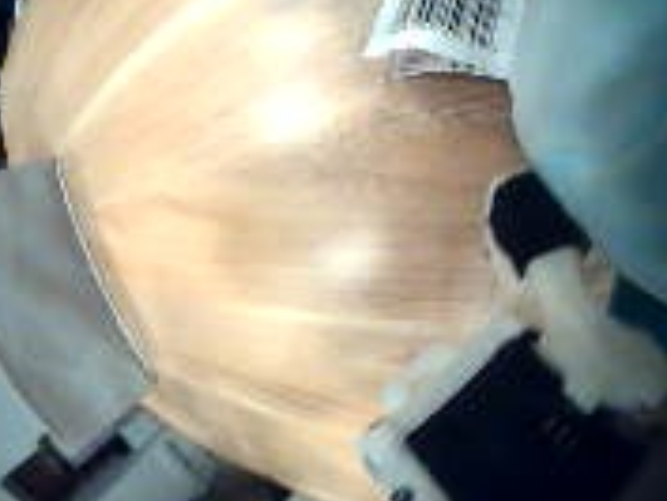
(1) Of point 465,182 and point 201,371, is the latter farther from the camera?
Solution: yes
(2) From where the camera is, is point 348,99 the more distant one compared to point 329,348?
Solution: no
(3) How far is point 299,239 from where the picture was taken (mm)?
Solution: The depth of point 299,239 is 127 mm.
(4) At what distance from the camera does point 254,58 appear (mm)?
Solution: Seen from the camera, point 254,58 lies at a depth of 96 mm.
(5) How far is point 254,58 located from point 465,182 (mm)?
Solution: The distance separating point 254,58 and point 465,182 is roughly 94 mm.
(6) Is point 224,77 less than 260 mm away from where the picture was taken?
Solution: yes
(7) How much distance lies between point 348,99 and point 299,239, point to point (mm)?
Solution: The Euclidean distance from point 348,99 to point 299,239 measures 64 mm.
